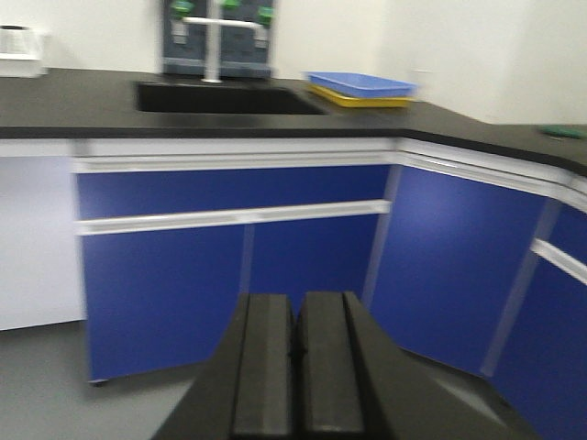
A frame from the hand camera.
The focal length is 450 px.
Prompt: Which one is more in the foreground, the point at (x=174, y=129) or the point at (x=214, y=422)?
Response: The point at (x=214, y=422)

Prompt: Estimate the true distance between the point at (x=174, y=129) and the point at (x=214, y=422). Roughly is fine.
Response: 93 cm

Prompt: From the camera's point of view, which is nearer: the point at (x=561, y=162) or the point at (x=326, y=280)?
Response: The point at (x=561, y=162)

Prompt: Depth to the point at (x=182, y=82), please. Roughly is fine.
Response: 146 cm

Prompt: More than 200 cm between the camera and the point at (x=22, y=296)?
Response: Nope

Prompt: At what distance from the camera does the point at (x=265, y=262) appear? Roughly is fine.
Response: 120 cm

